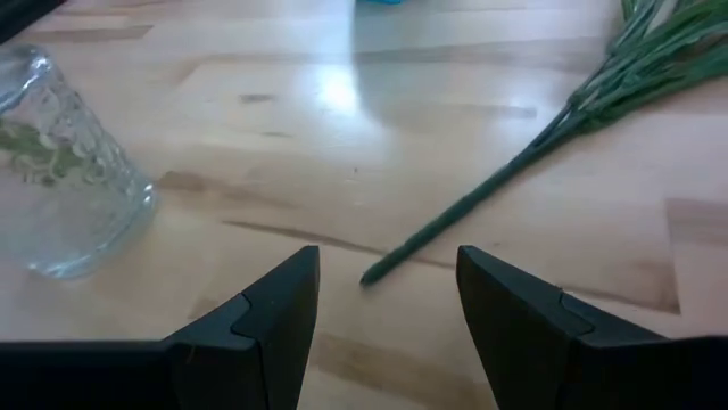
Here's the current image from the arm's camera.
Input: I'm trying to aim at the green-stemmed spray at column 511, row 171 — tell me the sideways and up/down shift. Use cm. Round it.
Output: Roughly 5 cm right and 1 cm up.
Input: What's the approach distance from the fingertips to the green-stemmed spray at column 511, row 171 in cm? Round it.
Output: Roughly 5 cm ahead of the tips.
